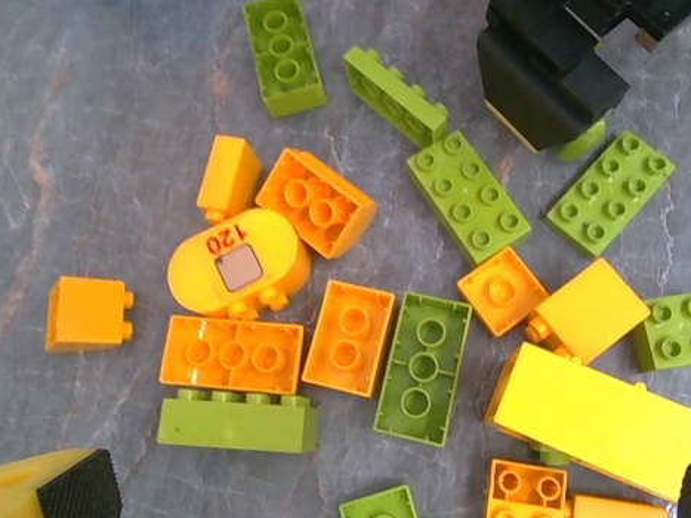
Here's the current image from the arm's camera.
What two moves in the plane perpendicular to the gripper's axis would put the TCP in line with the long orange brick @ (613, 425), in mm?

Right by 77 mm, then down by 70 mm.

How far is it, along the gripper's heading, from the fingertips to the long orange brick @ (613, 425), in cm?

9.2 cm.

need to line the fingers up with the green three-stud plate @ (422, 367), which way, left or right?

Right.

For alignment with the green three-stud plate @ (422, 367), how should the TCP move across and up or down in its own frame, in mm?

Right by 11 mm, then down by 88 mm.

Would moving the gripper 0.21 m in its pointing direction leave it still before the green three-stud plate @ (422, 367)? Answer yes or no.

No.

